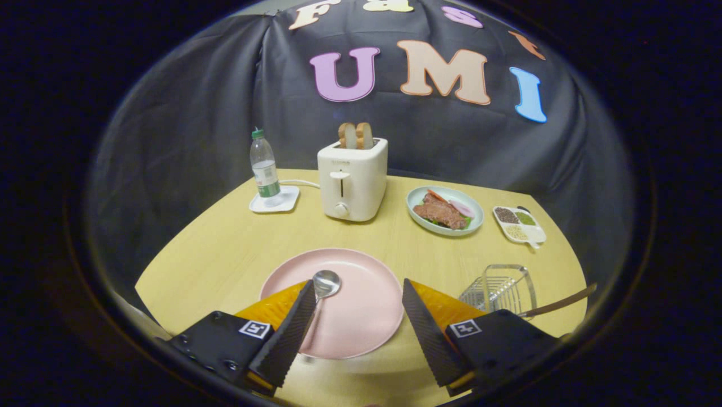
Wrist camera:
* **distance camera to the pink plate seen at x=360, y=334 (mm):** 185
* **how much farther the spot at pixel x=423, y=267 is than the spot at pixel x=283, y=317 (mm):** 221
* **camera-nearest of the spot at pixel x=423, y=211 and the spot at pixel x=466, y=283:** spot at pixel x=466, y=283
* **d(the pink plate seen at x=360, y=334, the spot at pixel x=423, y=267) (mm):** 175
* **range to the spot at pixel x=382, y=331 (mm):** 186
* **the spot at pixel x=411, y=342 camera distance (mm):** 175
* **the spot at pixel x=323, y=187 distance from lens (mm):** 388
